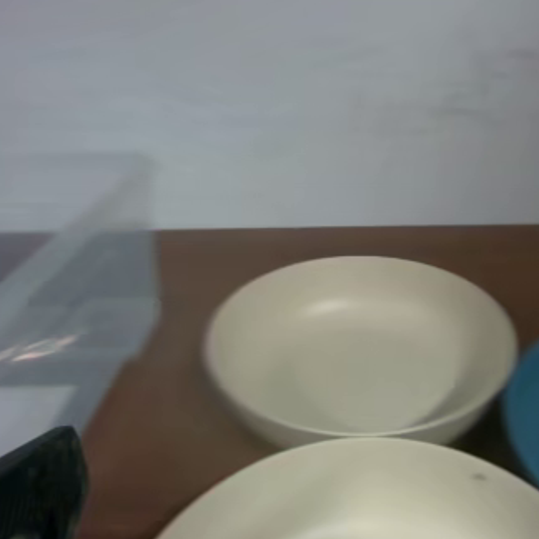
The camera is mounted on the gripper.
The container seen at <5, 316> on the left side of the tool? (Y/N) Y
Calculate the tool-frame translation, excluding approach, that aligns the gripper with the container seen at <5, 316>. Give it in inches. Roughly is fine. left: 6 in and down: 2 in
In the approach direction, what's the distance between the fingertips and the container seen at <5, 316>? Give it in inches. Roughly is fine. 6 in
